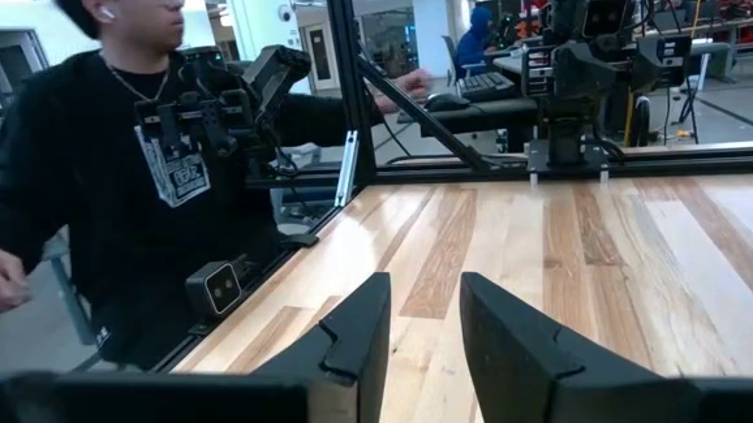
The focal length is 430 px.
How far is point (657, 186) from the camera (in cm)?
62.2
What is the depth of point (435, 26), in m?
4.644
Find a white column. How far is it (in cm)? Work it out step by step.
Pixel: (258, 8)
Opposite edges: (233, 21), (291, 9)
Span in the image = sqrt((291 - 233)**2 + (21 - 9)**2) = 59 px
True span ~ 53.0 cm
Depth = focal length * true span / span in the image = 430 * 53.0 / 59 = 386.3 cm
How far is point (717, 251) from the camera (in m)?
0.442
